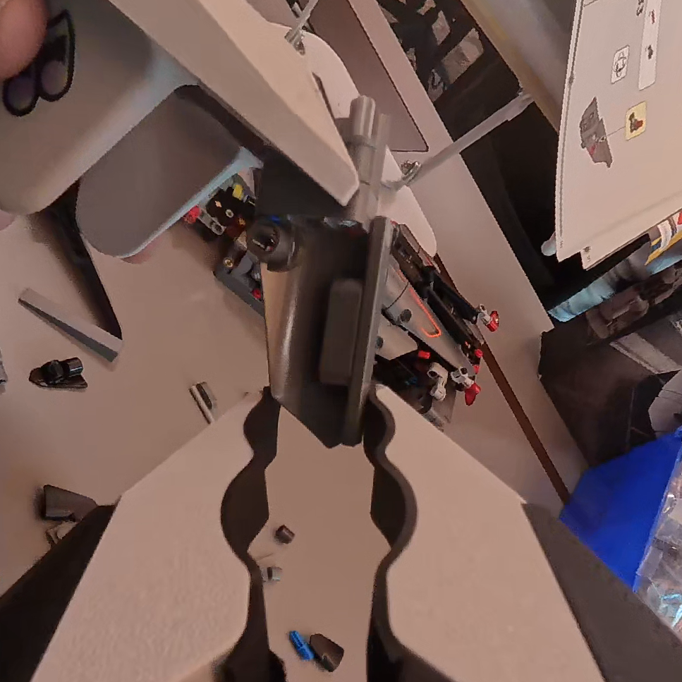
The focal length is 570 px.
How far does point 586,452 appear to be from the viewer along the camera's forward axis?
567 mm

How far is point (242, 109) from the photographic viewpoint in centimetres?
10.8

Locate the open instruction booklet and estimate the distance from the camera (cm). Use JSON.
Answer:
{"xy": [670, 10], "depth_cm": 38.9}

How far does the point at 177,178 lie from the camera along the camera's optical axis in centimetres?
15.0

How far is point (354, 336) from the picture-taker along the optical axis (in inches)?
4.87

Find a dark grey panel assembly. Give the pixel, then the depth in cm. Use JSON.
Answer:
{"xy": [325, 326], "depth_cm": 12.8}

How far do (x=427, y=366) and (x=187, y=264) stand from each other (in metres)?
0.171

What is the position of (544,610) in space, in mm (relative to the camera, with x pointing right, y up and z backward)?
(27, -36, -71)

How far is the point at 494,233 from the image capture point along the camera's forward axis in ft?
2.157

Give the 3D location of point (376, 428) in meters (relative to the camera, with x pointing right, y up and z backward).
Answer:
(0.008, -0.021, -0.126)

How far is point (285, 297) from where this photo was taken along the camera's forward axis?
0.126 metres

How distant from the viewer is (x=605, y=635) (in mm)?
68

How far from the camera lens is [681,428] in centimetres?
49.6

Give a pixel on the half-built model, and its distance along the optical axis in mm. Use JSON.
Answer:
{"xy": [435, 333], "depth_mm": 383}

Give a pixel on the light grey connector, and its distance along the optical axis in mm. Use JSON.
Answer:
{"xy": [365, 142], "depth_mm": 119}
